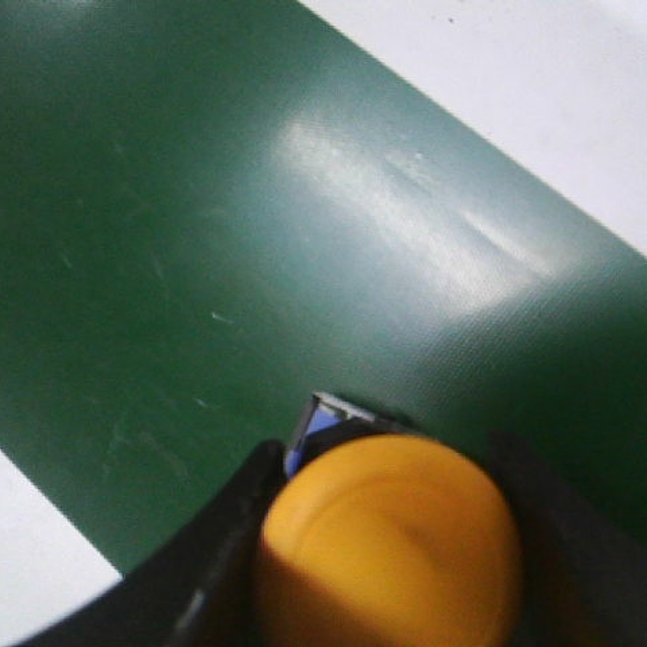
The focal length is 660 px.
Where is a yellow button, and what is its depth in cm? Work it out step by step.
Pixel: (390, 546)
Opposite edges: (262, 541), (518, 541)
Apparent span = 518 − 262 = 256 px
Real span ≈ 3.5 cm
Distance = focal length × real span / apparent span = 660 × 3.5 / 256 = 9.0 cm
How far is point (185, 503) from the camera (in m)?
0.174
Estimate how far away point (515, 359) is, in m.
0.160
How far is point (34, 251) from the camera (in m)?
0.191
